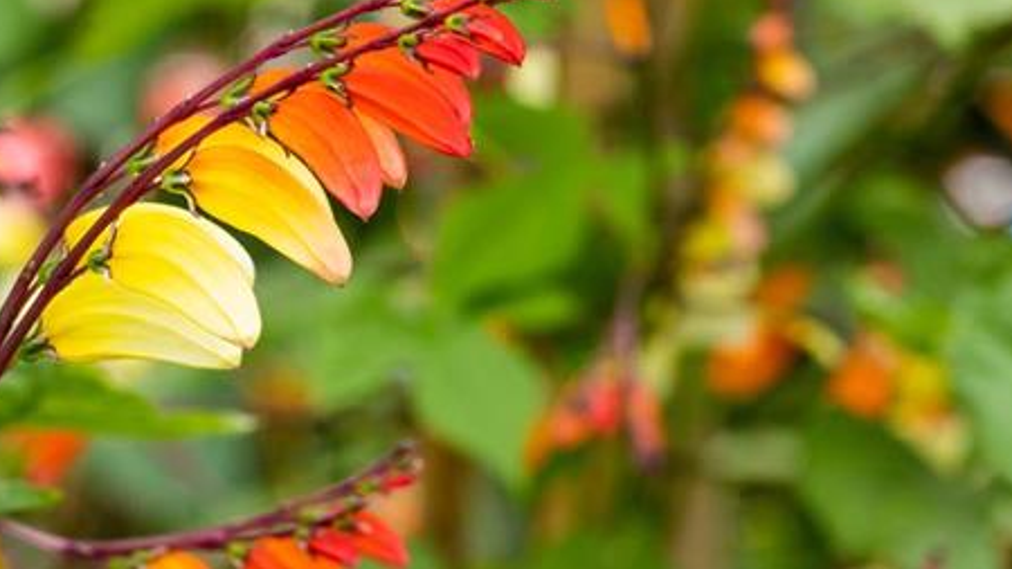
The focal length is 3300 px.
the vine stem at <244, 527> observed depth (cm): 35
the green leaf at <95, 405> observed depth (cm): 40
the flower cluster at <279, 174> observed depth (cm): 32
the orange tubular flower at <261, 196> observed depth (cm): 32
the point at <974, 311> observed depth (cm): 57
the pale yellow bloom at <158, 293> observed depth (cm): 32
